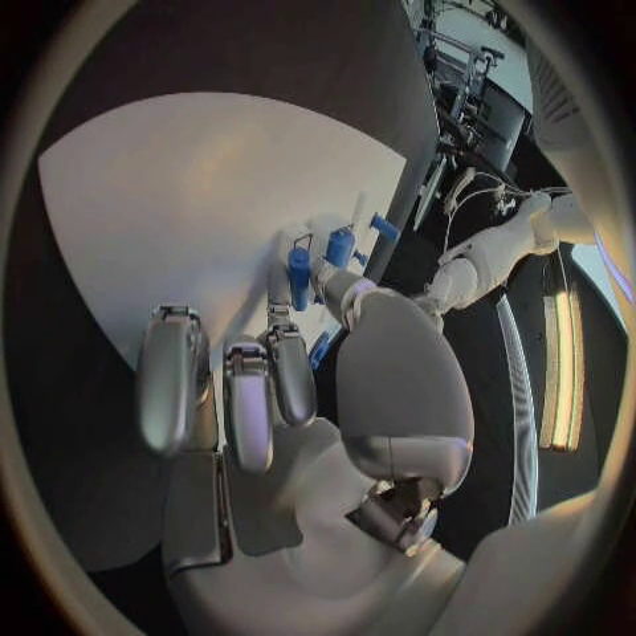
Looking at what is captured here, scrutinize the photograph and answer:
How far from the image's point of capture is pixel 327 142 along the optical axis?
10.4cm

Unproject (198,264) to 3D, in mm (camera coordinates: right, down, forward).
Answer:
(-60, -22, 80)

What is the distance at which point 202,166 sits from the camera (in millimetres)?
58

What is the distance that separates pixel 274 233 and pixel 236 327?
0.210ft

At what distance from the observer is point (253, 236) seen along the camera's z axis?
3.99 inches

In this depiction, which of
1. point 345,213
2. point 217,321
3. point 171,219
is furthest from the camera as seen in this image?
point 345,213

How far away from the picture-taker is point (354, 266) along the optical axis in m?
0.278

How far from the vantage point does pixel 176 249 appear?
0.067 metres

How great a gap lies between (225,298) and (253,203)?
0.051 meters

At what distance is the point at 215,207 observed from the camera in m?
0.073

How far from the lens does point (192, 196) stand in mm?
62

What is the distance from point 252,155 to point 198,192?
31mm

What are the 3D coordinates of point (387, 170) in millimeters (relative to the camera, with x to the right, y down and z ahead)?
(103, -163, 202)

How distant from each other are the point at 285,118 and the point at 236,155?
33mm

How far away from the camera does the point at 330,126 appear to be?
0.097 meters

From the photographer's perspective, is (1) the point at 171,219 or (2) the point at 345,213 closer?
(1) the point at 171,219

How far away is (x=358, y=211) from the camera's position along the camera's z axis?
19.0 cm

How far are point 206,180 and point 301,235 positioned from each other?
0.224 ft

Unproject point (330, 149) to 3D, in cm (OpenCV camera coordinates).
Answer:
(1.3, -10.0, 10.9)

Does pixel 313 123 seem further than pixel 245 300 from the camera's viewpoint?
No

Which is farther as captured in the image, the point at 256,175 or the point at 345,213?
the point at 345,213

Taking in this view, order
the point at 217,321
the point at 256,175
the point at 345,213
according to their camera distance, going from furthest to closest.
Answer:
the point at 345,213 > the point at 217,321 > the point at 256,175

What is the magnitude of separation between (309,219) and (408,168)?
307 mm
